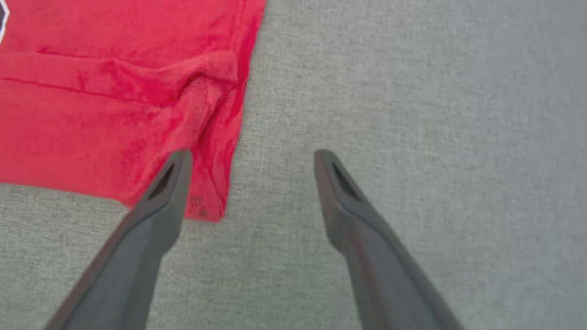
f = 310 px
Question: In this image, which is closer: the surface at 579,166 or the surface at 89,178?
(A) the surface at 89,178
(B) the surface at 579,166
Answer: A

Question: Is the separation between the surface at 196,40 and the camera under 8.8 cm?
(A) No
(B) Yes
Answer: A

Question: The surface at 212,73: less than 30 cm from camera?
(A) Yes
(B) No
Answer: A

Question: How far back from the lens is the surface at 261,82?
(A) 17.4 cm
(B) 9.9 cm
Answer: A

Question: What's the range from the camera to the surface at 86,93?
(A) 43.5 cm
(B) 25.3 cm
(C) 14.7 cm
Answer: C

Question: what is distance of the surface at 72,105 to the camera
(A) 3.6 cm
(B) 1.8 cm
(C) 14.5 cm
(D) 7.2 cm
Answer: C

